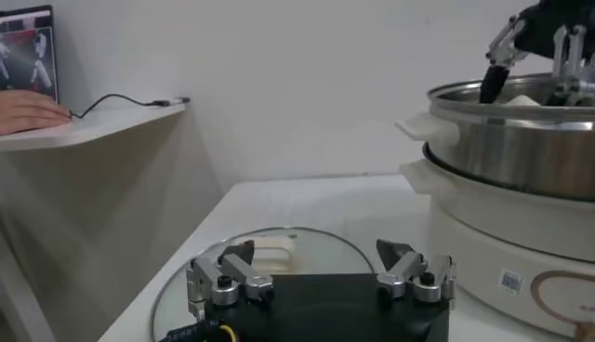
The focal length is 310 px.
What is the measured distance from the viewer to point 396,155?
0.714 meters

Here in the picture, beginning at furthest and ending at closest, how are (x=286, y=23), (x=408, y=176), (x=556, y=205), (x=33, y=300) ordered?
(x=33, y=300) > (x=286, y=23) > (x=408, y=176) > (x=556, y=205)

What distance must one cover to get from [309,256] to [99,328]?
3.289 feet

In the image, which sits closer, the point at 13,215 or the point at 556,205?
the point at 556,205

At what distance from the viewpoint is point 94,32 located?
711 millimetres

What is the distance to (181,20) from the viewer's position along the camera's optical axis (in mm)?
674

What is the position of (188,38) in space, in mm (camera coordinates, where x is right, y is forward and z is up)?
(-253, 685, 305)

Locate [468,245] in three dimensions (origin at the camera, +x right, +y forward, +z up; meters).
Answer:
(0.180, 0.325, -0.077)

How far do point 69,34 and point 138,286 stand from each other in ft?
2.373

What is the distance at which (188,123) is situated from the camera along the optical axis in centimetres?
75.2

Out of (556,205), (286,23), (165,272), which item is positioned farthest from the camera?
(286,23)

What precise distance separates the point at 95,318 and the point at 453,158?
122.1 centimetres

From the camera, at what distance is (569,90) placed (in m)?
0.262

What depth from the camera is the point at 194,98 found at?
28.77 inches

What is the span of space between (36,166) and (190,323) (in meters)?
0.810

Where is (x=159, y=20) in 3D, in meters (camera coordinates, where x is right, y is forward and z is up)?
(-0.317, 0.681, 0.344)

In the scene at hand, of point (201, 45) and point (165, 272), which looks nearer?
point (165, 272)

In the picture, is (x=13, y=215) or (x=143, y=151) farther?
(x=13, y=215)

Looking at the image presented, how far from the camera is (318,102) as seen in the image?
2.280 feet

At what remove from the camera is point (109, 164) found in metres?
0.815

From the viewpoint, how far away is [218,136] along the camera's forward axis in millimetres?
755

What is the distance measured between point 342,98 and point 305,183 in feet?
0.706

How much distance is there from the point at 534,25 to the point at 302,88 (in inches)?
17.88
